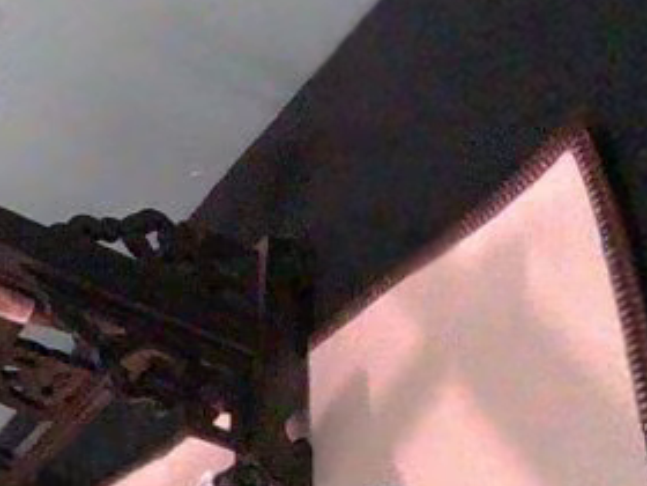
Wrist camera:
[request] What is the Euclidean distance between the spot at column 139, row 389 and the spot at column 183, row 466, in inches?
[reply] 4 in.
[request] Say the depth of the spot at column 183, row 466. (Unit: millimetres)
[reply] 383 mm.
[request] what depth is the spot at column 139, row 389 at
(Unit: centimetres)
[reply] 28 cm.
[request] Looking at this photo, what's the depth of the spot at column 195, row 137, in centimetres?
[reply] 47 cm.
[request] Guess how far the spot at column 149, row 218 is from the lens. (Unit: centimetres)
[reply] 32 cm.
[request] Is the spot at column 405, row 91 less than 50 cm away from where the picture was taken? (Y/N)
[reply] Y.
